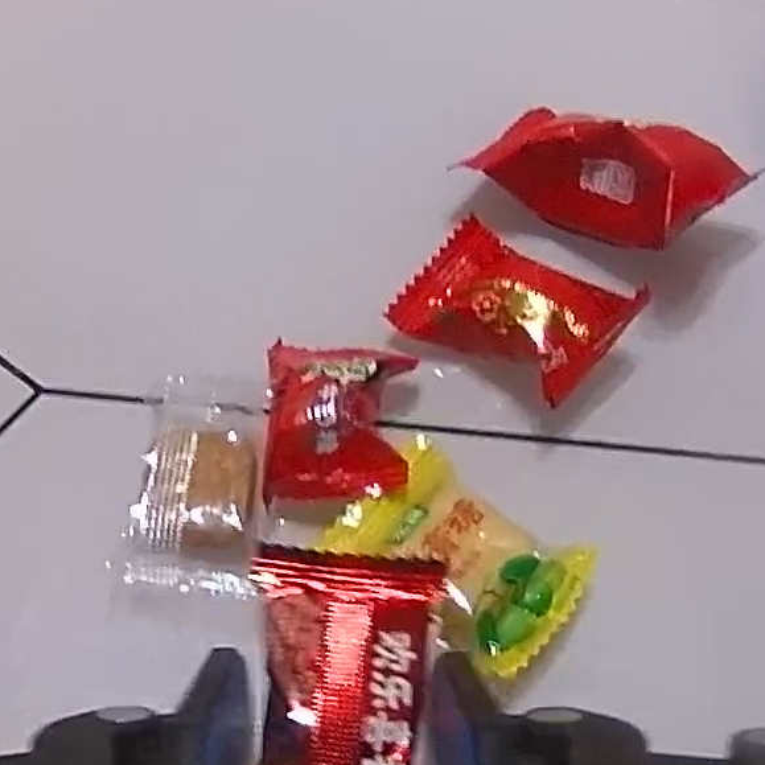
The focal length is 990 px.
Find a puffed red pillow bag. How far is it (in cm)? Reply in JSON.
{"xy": [612, 171], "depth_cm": 21.4}
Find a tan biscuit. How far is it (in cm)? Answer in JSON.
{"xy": [196, 482], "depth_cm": 18.1}
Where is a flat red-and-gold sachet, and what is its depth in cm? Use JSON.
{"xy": [515, 309], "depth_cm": 19.9}
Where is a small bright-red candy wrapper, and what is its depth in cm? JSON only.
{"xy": [321, 423], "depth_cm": 18.3}
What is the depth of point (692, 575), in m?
0.190
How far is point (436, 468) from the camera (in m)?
0.189
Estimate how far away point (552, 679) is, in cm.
17.9
